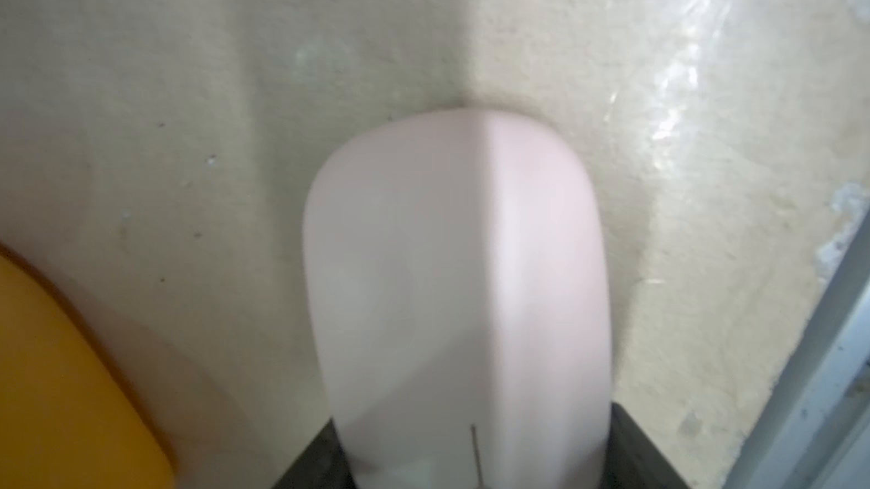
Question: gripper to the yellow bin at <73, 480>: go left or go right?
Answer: left

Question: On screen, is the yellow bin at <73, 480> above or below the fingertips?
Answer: below

